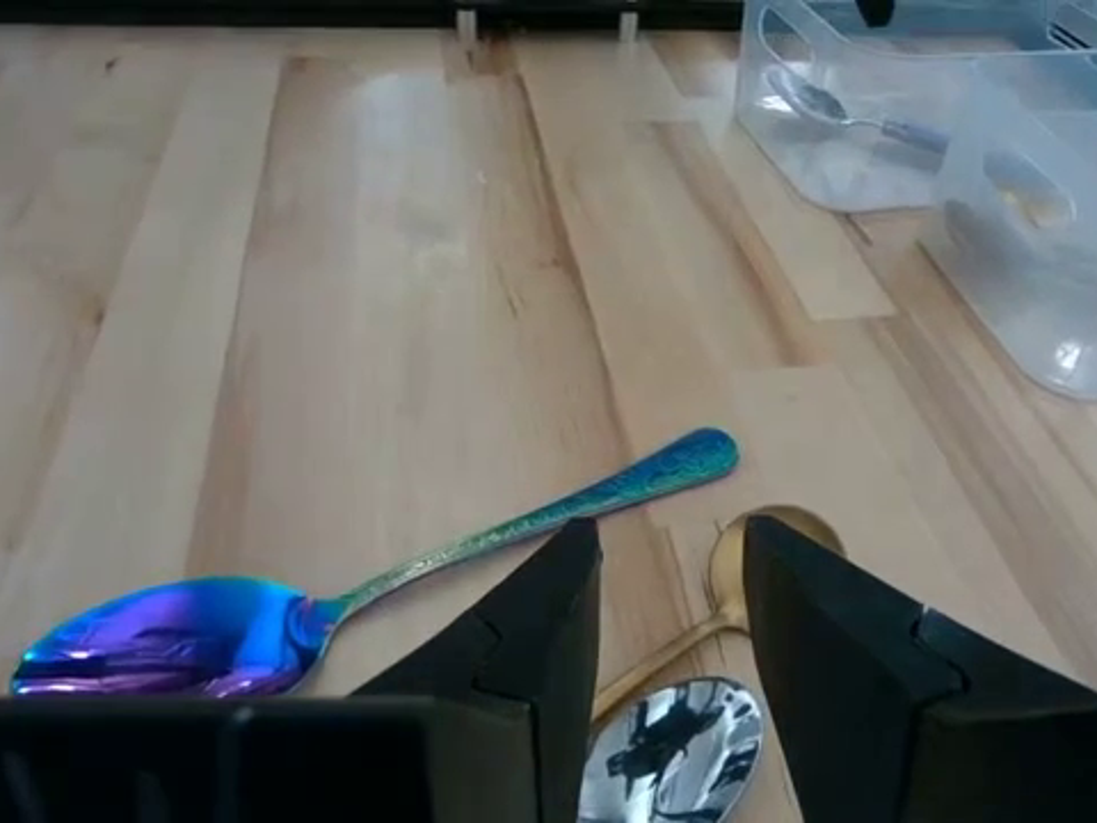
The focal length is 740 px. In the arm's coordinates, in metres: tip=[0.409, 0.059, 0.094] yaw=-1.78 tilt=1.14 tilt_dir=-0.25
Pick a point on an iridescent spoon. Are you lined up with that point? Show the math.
Iridescent spoon: at (213, 636)
Where the gripper would land if it went straight down: (625, 774)
Gap right in the image ~ -0.101 m
Gap up in the image ~ 0.024 m
Image right, in the arm's axes = (cos(yaw), sin(yaw)) = (cos(-1.78), sin(-1.78)) = (-0.208, -0.978)
Image up, in the arm's axes = (-sin(yaw), cos(yaw)) = (0.978, -0.208)
Move = gap right * image right + gap up * image up = -0.101 * (-0.208, -0.978) + 0.024 * (0.978, -0.208) = (0.044, 0.094) m
New position = tip + move = (0.409, 0.059) + (0.044, 0.094) = (0.453, 0.153) m
Distance to move = sqrt(0.044**2 + 0.094**2) = 0.104 m
Lined up (within 0.02 m)? 0.104 >= 0.02, so no
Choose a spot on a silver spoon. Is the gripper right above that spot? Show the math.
Silver spoon: at (675, 750)
Where the gripper would land if it went straight down: (625, 774)
Gap right in the image ~ 0.012 m
Gap up in the image ~ 0.006 m
Image right, in the arm's axes = (cos(yaw), sin(yaw)) = (cos(-1.78), sin(-1.78)) = (-0.208, -0.978)
Image up, in the arm's axes = (-sin(yaw), cos(yaw)) = (0.978, -0.208)
Move = gap right * image right + gap up * image up = 0.012 * (-0.208, -0.978) + 0.006 * (0.978, -0.208) = (0.003, -0.013) m
New position = tip + move = (0.409, 0.059) + (0.003, -0.013) = (0.412, 0.046) m
Distance to move = sqrt(0.003**2 + (-0.013)**2) = 0.013 m
Lined up (within 0.02 m)? 0.013 < 0.02, so yes
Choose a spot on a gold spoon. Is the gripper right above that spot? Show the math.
Gold spoon: at (725, 558)
Where the gripper would land if it went straight down: (625, 774)
Gap right in the image ~ 0.032 m
Gap up in the image ~ 0.066 m
Image right, in the arm's axes = (cos(yaw), sin(yaw)) = (cos(-1.78), sin(-1.78)) = (-0.208, -0.978)
Image up, in the arm's axes = (-sin(yaw), cos(yaw)) = (0.978, -0.208)
Move = gap right * image right + gap up * image up = 0.032 * (-0.208, -0.978) + 0.066 * (0.978, -0.208) = (0.058, -0.045) m
New position = tip + move = (0.409, 0.059) + (0.058, -0.045) = (0.467, 0.014) m
Distance to move = sqrt(0.058**2 + (-0.045)**2) = 0.073 m
Lined up (within 0.02 m)? 0.073 >= 0.02, so no
